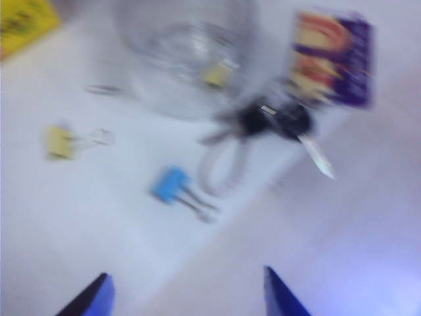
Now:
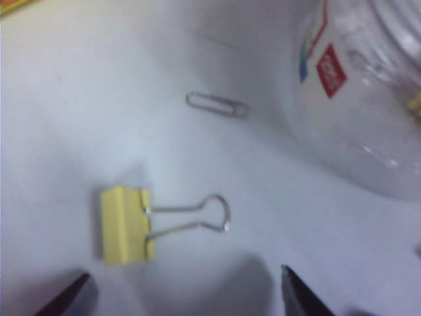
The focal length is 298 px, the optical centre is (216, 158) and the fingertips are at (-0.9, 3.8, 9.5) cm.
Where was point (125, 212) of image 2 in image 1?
[54, 135]
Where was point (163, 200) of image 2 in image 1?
[74, 134]
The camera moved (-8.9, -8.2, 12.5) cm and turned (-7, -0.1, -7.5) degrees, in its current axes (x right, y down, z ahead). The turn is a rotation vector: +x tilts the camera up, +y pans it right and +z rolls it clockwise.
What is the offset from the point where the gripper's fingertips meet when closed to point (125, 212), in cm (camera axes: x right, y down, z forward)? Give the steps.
Same point in image 1: (54, 135)
Lens distortion: small
Corrected for the turn = (54, 135) rotated by (7, 0.1, 7.5) degrees = (58, 76)
Parallax in y = 76 - 212 = -136 px
Pixels from centre = 76 - 158 = -82 px
Depth = (focal length * move down - pixels from centre * move ahead) / parallax = (298 * (-8.2) - (-82) * 12.5) / (-136) = (-2443.6 - (-1025)) / (-136) = -1418.6 / (-136) = 10.4 cm
Right of the camera = (x - centre x) * depth / focal length = (125 - 216) * 10.4 / 298 = -3.2 cm
Down from the camera = (y - centre y) * depth / focal length = (212 - 158) * 10.4 / 298 = 1.9 cm
From the fingertips = (right, down, depth) - fingertips = (-3.2, 1.9, 10.4) - (-0.9, 3.8, 9.5) = (-2.3, -1.9, 0.9) cm
Would closing now pinch that exact spot? no
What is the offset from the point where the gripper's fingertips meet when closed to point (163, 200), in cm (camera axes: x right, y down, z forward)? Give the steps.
Same point in image 1: (74, 134)
Lens distortion: small
Corrected for the turn = (74, 134) rotated by (7, 0.1, 7.5) degrees = (78, 78)
Parallax in y = 78 - 200 = -122 px
Pixels from centre = 78 - 158 = -80 px
Depth = (focal length * move down - pixels from centre * move ahead) / parallax = (298 * (-8.2) - (-80) * 12.5) / (-122) = (-2443.6 - (-1000)) / (-122) = -1443.6 / (-122) = 11.8 cm
Right of the camera = (x - centre x) * depth / focal length = (163 - 216) * 11.8 / 298 = -2.1 cm
Down from the camera = (y - centre y) * depth / focal length = (200 - 158) * 11.8 / 298 = 1.7 cm
From the fingertips = (right, down, depth) - fingertips = (-2.1, 1.7, 11.8) - (-0.9, 3.8, 9.5) = (-1.2, -2.1, 2.3) cm
Would closing now pinch that exact spot? no
